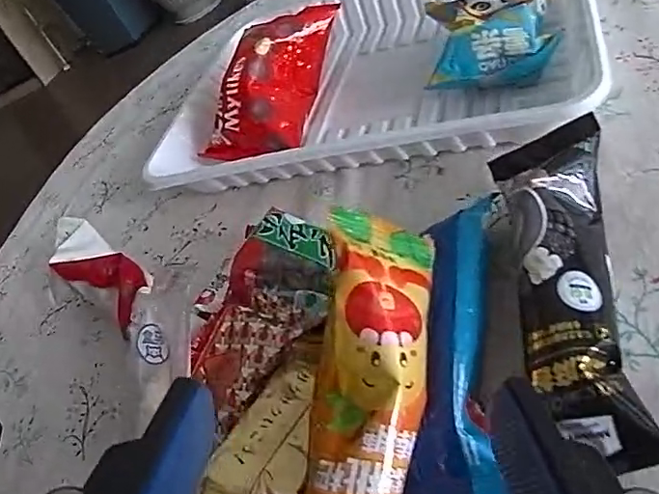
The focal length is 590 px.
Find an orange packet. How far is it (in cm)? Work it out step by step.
Pixel: (370, 389)
Edge pixels: (310, 407), (420, 420)
Apparent size = √((420 − 310)² + (420 − 407)²) = 111 px
Real size ≈ 3.3 cm
Depth = focal length × real size / apparent size = 590 × 3.3 / 111 = 17.5 cm
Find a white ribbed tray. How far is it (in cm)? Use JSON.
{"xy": [374, 110], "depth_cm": 34.7}
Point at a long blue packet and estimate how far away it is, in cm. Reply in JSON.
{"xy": [454, 480], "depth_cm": 16.3}
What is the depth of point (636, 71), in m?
0.278
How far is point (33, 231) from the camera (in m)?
0.464
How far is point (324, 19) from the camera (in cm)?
36.2
